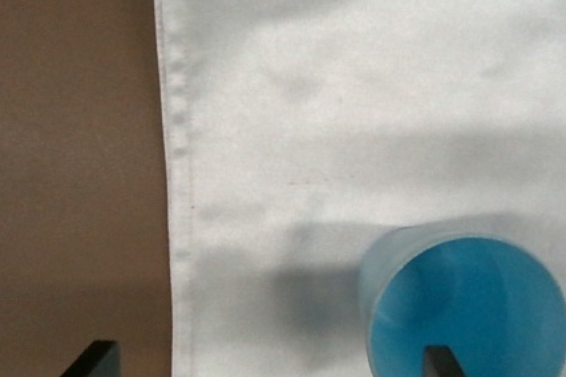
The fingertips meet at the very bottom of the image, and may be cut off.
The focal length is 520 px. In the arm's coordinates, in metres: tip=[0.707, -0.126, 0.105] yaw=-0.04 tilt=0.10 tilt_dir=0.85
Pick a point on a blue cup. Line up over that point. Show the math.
Blue cup: pixel (469, 294)
Spot straight below the gripper: (272, 294)
Error right in the image ≈ 0.101 m
Error up in the image ≈ -0.002 m
Image right, in the arm's axes = (cos(yaw), sin(yaw)) = (cos(-0.04), sin(-0.04)) = (0.999, -0.040)
Image up, in the arm's axes = (-sin(yaw), cos(yaw)) = (0.040, 0.999)
Move = error right * image right + error up * image up = 0.101 * (0.999, -0.040) + (-0.002) * (0.040, 0.999) = (0.101, -0.006) m
Goal = tip + move = (0.707, -0.126) + (0.101, -0.006) = (0.808, -0.132) m
Length of the move = sqrt(0.101^2 + (-0.006)^2) = 0.101 m
Already lined up (within 0.02 m)? 0.101 >= 0.02, so no
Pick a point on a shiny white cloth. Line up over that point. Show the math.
Shiny white cloth: pixel (496, 56)
Spot straight below the gripper: (272, 294)
Error right in the image ≈ 0.117 m
Error up in the image ≈ 0.121 m
Image right, in the arm's axes = (cos(yaw), sin(yaw)) = (cos(-0.04), sin(-0.04)) = (0.999, -0.040)
Image up, in the arm's axes = (-sin(yaw), cos(yaw)) = (0.040, 0.999)
Move = error right * image right + error up * image up = 0.117 * (0.999, -0.040) + 0.121 * (0.040, 0.999) = (0.122, 0.116) m
Goal = tip + move = (0.707, -0.126) + (0.122, 0.116) = (0.829, -0.010) m
Length of the move = sqrt(0.122^2 + 0.116^2) = 0.168 m
Already lined up (within 0.02 m)? 0.168 >= 0.02, so no
